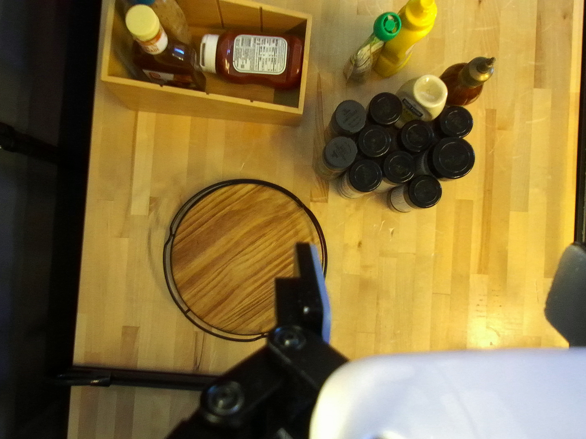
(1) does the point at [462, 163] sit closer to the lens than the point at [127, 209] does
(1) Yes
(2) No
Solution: 1
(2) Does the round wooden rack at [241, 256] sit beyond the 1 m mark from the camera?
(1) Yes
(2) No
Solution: 2
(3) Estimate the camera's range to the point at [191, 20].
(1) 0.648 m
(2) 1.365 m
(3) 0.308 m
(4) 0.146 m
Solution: 1
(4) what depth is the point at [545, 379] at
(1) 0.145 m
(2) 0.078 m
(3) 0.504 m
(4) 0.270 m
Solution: 2
